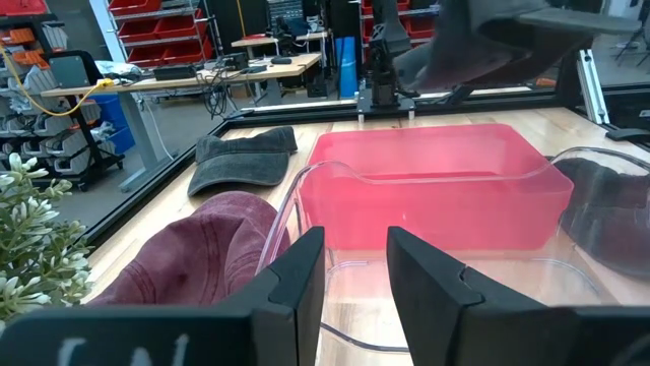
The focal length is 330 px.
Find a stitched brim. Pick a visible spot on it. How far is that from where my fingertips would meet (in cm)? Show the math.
Where the fingertips would meet: pixel (358, 244), depth ≈ 11.0 cm
Stitched brim: pixel (256, 168), depth ≈ 49.9 cm
Forward = object depth − fingertip depth = 49.9 − 11.0 = 38.9 cm
Right of the fingertips ≈ -11.8 cm
Down from the fingertips ≈ -4.7 cm
Distance = √(forward² + right² + down²) = √(38.9² + (-11.8)² + (-4.7)²) = 40.9 cm
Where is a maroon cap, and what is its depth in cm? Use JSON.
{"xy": [193, 265], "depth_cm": 30.2}
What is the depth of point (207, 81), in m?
1.968
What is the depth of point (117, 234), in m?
0.409
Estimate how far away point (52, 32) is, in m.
2.555
